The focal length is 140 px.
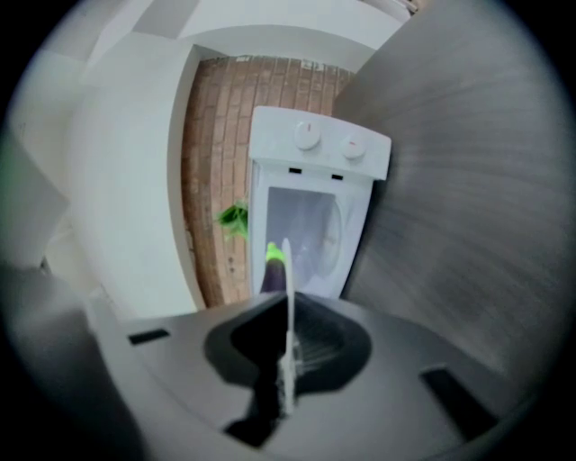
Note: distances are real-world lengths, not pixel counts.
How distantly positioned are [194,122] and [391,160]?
0.765 metres

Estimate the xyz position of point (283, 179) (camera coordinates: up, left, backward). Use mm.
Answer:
(83, 13, -225)

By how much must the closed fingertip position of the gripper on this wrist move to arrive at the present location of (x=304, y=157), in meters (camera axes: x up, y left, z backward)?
(0.159, -0.028, -0.081)

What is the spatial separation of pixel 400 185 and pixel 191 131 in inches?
31.29

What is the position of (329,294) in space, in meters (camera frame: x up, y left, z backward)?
(-0.180, -0.106, -0.336)

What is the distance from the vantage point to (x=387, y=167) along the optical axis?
0.199m

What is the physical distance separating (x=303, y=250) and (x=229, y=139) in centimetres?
58.5

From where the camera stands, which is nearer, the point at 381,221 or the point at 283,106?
the point at 381,221

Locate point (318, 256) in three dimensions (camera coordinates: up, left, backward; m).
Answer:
(-0.093, -0.092, -0.438)

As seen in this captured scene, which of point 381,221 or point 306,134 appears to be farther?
point 381,221

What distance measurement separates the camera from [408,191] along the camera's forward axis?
0.567 feet

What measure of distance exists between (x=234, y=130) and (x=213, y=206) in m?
0.362

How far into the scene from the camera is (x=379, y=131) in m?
0.225

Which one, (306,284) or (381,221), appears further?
(306,284)

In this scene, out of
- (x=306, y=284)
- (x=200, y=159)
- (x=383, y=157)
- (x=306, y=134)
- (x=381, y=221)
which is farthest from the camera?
(x=200, y=159)

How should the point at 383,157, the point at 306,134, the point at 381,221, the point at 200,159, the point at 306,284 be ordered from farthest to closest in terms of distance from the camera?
the point at 200,159
the point at 306,284
the point at 381,221
the point at 383,157
the point at 306,134

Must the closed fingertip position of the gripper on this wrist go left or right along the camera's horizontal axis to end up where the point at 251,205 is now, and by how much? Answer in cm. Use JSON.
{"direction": "left", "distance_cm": 6.2}

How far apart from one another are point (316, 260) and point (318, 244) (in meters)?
0.056

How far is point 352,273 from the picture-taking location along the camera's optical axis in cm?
31.7

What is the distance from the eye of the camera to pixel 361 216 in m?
0.263

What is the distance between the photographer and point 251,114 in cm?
46.9

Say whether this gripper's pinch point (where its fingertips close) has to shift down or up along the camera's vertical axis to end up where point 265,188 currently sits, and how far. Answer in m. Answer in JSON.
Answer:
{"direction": "up", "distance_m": 0.121}

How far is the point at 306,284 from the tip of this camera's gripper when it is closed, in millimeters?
339

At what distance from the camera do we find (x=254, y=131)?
168 millimetres

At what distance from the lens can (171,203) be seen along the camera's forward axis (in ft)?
1.516

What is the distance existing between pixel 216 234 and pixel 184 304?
528 mm

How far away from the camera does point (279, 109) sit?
0.159m
